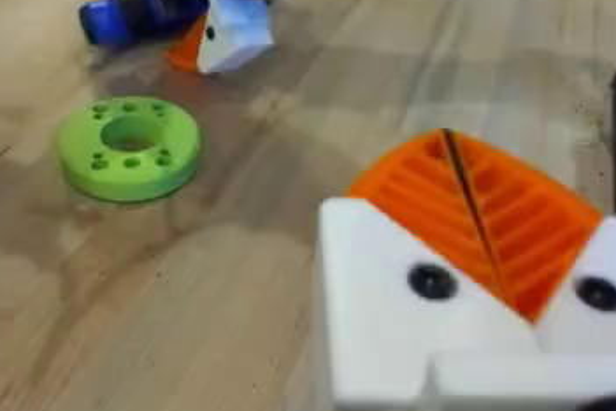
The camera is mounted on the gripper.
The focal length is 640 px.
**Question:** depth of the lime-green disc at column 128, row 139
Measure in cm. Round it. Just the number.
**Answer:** 43

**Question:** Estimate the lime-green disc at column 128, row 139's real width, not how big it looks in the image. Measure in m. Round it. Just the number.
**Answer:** 0.08

